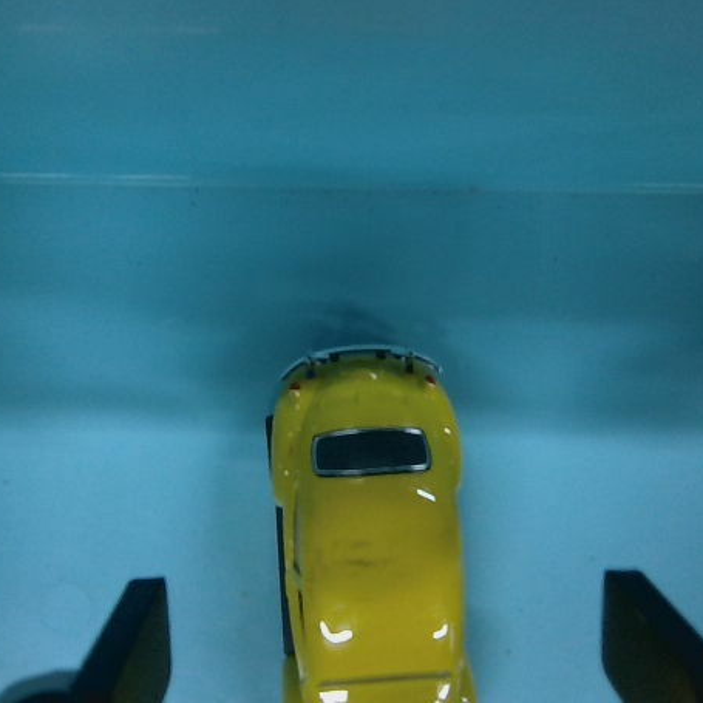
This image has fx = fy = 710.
Q: What about the yellow beetle car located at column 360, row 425, within 4.9 cm of the jaw tips? Return a boolean.
A: True
